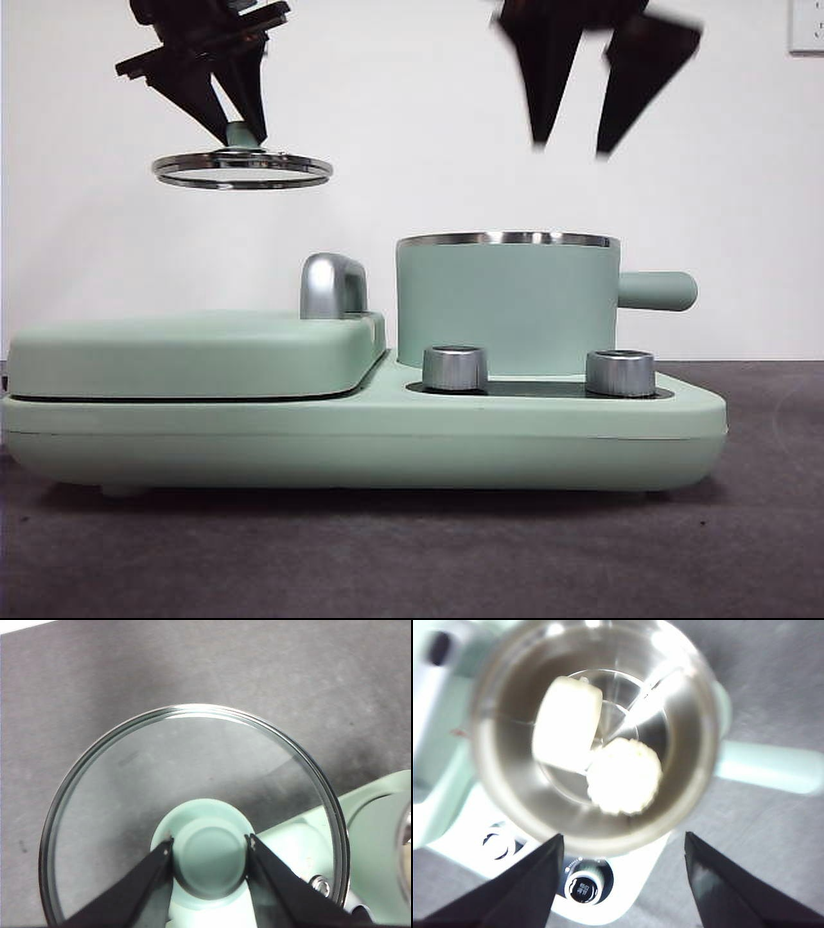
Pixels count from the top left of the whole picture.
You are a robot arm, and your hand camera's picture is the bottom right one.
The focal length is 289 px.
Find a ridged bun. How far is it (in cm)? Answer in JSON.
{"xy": [624, 776], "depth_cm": 19.6}
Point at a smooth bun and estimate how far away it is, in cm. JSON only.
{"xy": [566, 723], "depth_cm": 18.6}
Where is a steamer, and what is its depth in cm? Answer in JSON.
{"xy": [682, 799], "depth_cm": 18.1}
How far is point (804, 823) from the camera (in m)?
0.321
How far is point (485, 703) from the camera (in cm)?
17.3
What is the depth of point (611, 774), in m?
0.196
